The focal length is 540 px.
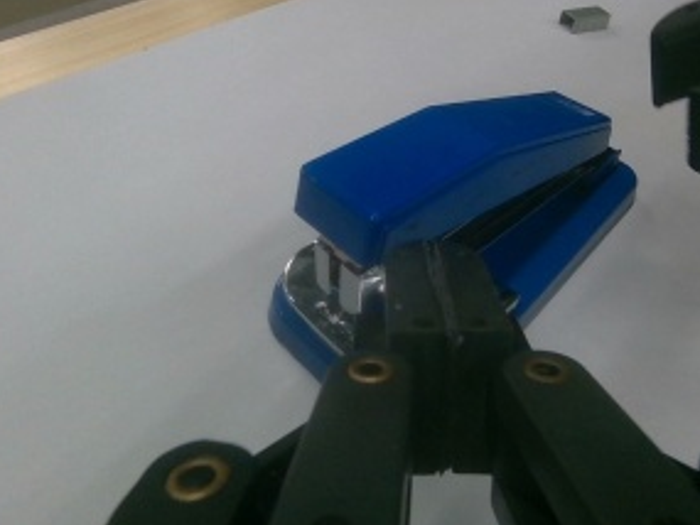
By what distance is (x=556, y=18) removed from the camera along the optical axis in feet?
0.956

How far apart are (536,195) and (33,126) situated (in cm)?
19.4

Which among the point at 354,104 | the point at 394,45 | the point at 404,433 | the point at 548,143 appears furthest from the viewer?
the point at 394,45

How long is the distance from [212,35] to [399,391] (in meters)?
0.253

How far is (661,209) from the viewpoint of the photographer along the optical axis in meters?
0.188

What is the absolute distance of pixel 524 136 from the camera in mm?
118

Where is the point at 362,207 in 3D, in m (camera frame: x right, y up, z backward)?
(0.002, 0.010, -0.097)

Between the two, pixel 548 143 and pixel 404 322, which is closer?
pixel 404 322

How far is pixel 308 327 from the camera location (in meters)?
0.140

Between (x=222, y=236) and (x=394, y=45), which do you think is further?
(x=394, y=45)

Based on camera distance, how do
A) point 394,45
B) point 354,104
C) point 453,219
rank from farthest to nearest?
point 394,45 > point 354,104 > point 453,219

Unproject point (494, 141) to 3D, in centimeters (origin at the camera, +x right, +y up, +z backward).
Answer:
(3.2, 2.7, -11.5)

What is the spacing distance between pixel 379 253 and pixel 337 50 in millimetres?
200

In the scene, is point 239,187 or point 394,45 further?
point 394,45

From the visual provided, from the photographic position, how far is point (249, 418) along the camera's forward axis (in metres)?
0.136

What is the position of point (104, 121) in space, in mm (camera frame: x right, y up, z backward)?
(-99, 57, -219)

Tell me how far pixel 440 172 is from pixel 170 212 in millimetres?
113

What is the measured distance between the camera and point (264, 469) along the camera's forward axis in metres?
0.063

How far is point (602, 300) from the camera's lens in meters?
0.161

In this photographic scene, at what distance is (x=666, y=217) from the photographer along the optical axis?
0.186 meters

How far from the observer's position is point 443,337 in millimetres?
74

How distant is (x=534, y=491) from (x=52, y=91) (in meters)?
0.247

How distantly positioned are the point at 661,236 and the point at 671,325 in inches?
1.52
